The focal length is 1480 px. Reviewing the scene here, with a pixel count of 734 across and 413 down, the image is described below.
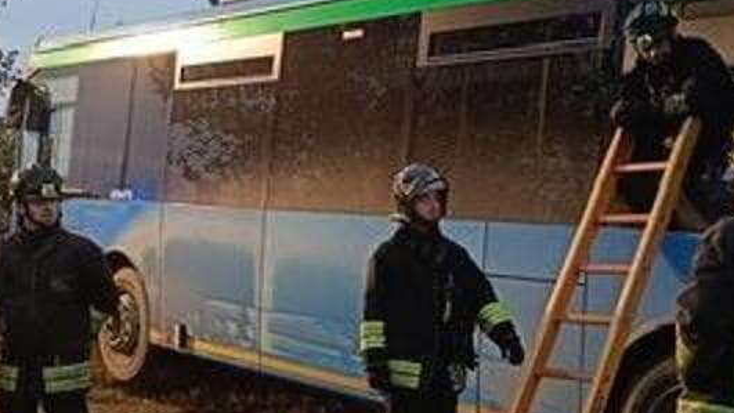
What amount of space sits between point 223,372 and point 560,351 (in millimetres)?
5376

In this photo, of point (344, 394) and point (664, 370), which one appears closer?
point (664, 370)

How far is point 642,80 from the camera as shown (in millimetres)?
6943

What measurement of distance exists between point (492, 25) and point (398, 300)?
1.89m

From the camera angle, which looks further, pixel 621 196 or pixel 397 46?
pixel 397 46

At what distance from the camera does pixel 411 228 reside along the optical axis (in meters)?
7.13

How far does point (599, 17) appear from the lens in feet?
24.7

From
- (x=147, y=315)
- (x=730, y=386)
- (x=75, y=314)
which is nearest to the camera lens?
(x=730, y=386)

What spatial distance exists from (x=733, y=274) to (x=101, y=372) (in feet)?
28.8

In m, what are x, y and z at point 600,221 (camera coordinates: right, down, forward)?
(1.09, 0.07, 7.02)

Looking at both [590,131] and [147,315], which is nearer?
[590,131]

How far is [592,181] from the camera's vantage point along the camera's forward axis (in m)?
7.45

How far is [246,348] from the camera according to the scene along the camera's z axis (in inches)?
404

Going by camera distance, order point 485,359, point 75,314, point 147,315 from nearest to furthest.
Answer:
point 75,314 < point 485,359 < point 147,315

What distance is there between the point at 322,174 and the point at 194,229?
182cm

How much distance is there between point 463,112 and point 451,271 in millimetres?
1428

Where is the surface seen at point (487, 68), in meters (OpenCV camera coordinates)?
(0.66, -0.76, 8.18)

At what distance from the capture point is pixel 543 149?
25.4 ft

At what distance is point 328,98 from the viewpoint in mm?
9450

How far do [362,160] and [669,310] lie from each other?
2714mm

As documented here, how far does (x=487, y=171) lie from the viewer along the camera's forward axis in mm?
8094

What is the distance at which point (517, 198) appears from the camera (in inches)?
312

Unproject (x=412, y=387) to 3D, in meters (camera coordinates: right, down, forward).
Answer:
(0.22, 0.87, 7.12)
